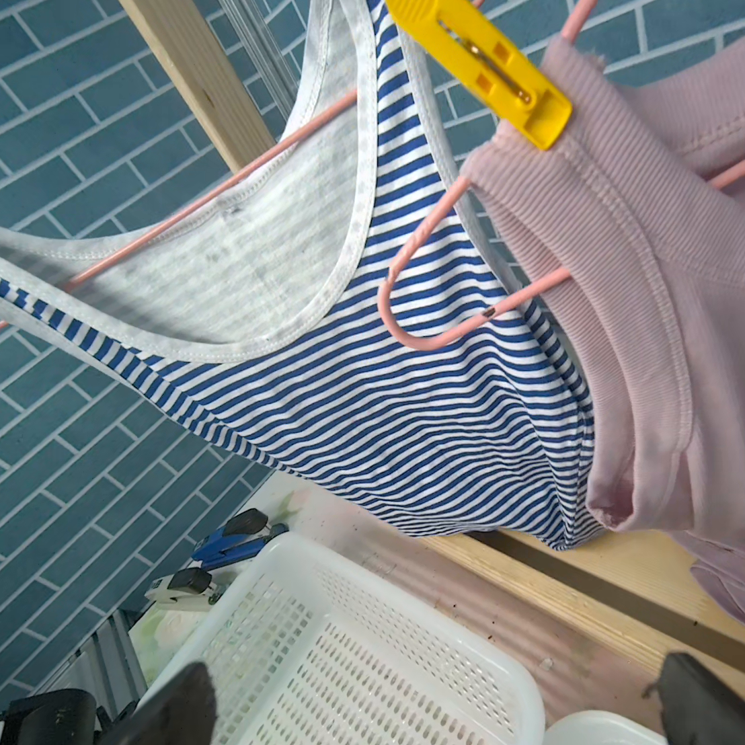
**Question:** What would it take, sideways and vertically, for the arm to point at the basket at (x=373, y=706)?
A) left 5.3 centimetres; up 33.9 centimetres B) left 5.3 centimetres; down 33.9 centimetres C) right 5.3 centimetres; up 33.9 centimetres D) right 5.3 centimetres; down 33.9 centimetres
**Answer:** B

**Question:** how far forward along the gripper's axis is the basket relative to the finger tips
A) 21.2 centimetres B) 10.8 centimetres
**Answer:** A

